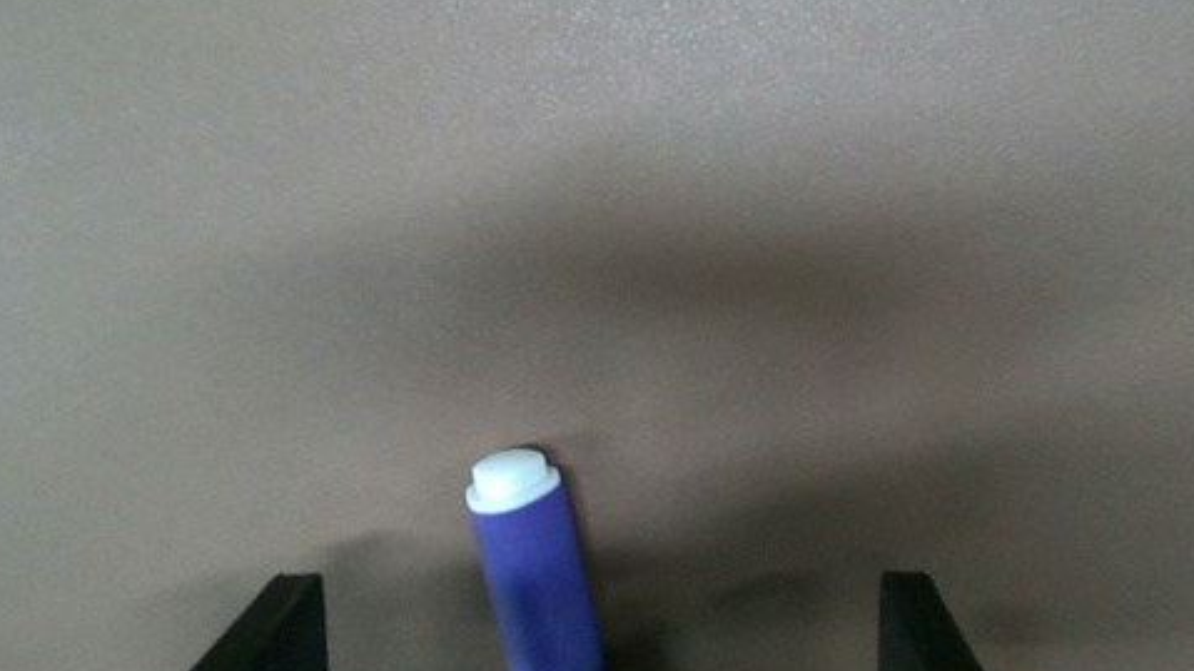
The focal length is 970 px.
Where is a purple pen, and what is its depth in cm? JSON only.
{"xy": [549, 642], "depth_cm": 15.2}
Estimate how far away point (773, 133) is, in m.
0.14
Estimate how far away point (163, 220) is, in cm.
15.6
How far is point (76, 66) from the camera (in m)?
0.15
